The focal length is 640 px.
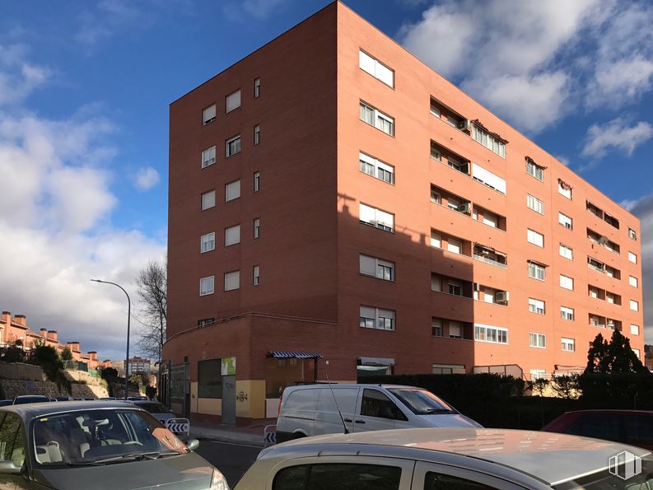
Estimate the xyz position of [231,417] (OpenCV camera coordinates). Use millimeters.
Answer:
(-4418, 8030, 29750)

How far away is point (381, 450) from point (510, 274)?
46449mm

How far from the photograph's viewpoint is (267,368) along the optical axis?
29234 mm

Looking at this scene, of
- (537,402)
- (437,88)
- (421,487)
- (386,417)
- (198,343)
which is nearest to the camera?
(421,487)

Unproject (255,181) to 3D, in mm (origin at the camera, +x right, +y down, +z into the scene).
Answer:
(-4248, -3804, 38250)

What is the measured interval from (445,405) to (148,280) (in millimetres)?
53902

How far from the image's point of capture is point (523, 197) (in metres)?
50.5

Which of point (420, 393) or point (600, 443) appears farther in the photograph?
point (420, 393)

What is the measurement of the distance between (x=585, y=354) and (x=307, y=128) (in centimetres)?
3740

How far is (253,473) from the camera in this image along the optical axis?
3541 mm

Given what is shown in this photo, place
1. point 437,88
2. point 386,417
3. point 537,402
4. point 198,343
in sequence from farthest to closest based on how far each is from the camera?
point 437,88
point 198,343
point 537,402
point 386,417

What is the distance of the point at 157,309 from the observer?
61750mm

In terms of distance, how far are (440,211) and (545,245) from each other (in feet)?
55.6

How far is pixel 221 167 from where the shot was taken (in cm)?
4094

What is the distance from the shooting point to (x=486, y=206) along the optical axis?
1796 inches

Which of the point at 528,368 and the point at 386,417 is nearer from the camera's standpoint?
the point at 386,417

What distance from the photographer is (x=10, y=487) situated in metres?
5.88

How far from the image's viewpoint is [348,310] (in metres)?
32.7

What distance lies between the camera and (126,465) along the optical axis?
587cm

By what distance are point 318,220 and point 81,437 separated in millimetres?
27719

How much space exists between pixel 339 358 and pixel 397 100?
53.1 feet

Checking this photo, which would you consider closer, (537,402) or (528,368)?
(537,402)

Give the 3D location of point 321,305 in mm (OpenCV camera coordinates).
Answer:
(-254, 3096, 32844)
